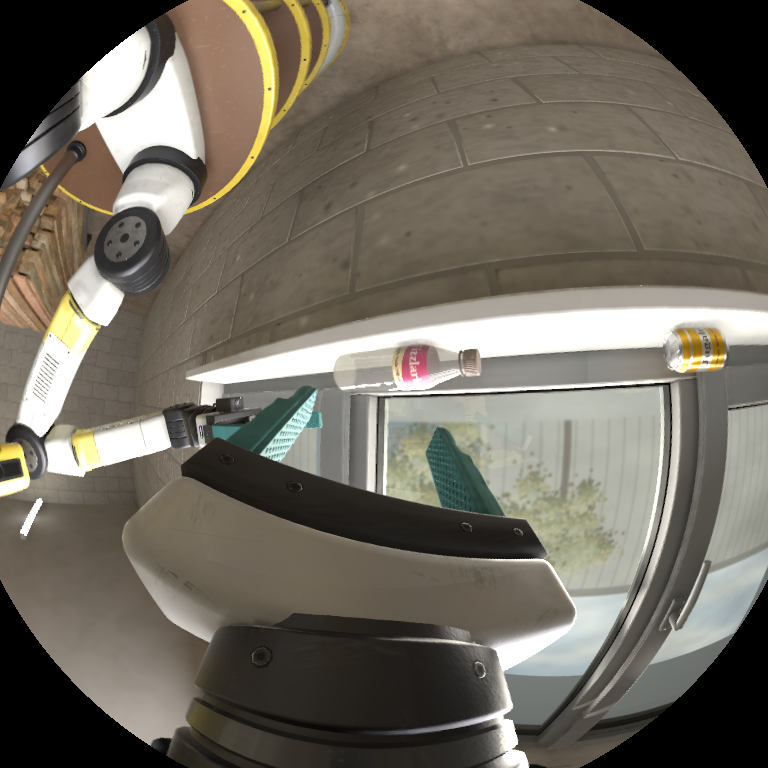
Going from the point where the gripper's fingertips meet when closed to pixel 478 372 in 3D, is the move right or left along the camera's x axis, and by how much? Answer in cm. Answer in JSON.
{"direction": "right", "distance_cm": 11.4}

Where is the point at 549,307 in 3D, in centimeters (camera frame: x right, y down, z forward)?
(15.6, -7.2, 20.4)

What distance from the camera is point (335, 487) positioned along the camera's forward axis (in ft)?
0.224

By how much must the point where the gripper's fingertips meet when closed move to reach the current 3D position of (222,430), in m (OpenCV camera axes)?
(-0.190, 0.029, 0.089)

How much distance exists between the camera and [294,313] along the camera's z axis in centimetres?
49.3

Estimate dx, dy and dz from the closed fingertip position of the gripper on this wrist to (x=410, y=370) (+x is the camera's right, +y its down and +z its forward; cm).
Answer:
(3.8, -4.4, 11.6)

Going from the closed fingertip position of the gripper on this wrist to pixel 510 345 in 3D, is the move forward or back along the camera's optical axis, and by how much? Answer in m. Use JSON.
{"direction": "forward", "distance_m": 0.122}

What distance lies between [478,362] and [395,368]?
0.098 meters

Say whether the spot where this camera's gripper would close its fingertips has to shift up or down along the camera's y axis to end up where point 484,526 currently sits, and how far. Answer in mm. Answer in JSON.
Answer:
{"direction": "down", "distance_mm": 16}

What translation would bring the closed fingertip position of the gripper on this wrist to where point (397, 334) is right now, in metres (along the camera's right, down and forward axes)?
(0.023, -0.084, 0.107)

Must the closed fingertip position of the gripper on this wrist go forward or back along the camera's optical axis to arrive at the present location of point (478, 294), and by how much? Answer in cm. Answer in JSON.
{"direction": "forward", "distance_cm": 12.0}

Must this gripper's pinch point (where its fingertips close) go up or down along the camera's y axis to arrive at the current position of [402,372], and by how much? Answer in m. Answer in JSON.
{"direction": "up", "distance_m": 0.041}

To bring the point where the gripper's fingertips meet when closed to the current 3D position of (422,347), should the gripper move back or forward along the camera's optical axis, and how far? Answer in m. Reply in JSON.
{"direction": "forward", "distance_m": 0.120}

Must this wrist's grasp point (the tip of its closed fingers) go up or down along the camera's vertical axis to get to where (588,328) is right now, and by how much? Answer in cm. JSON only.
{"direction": "up", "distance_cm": 8.8}

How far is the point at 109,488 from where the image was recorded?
2.002 m

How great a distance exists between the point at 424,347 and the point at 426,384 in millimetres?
44

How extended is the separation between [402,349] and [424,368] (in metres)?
0.040

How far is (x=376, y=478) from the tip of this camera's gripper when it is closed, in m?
0.330

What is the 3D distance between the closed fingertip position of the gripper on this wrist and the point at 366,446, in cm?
29.3

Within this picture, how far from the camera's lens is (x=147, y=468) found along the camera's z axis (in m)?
1.472
